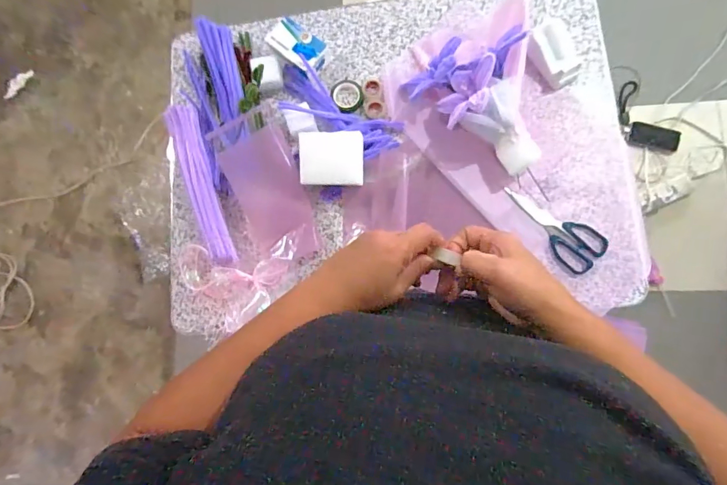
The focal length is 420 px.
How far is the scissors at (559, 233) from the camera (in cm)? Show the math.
Edge pixels: (505, 188), (598, 258)
Physical span across the view ≈ 19.3 cm
Span in the image = √((598 − 505)² + (258 − 188)²) = 116 px
Depth = focal length × physical span / span in the image = 420 × 19.3 / 116 = 69.9 cm
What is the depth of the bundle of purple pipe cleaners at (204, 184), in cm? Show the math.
Edge pixels: (177, 104), (226, 264)
Physical span across the view ≈ 30.0 cm
Span in the image = √((226 − 177)² + (264 − 104)²) = 167 px
Depth = focal length × physical span / span in the image = 420 × 30.0 / 167 = 75.4 cm
